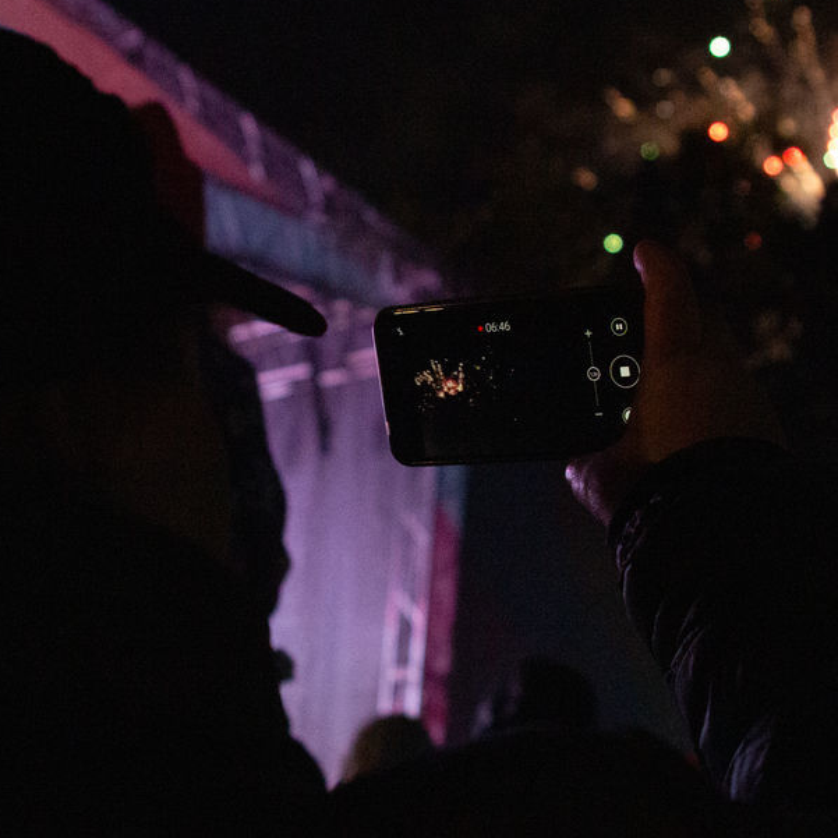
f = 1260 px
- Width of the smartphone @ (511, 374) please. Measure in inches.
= 3.3
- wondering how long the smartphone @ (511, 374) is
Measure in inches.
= 5.4
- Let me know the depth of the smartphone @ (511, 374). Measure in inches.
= 26.4
